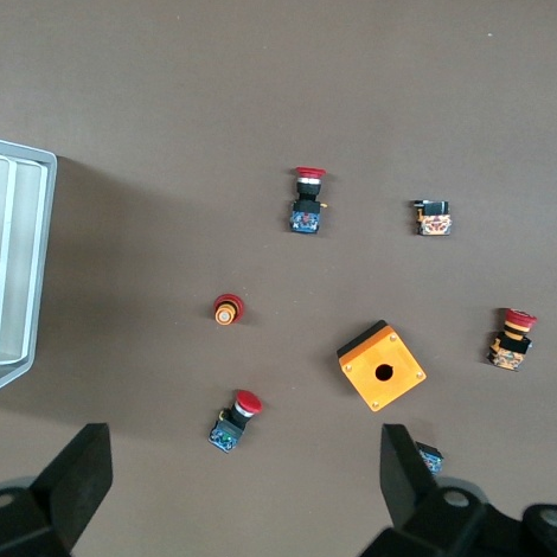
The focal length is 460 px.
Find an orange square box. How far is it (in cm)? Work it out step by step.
Location: (377, 360)
Edge pixels: (353, 384), (406, 347)
Apparent span = √((406 - 353)² + (384 - 347)²) = 65 px
Physical span ≈ 7.8 cm
Depth = focal length × physical span / apparent span = 460 × 7.8 / 65 = 55.2 cm
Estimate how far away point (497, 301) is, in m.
0.599
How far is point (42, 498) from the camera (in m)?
0.114
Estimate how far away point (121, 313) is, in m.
0.604
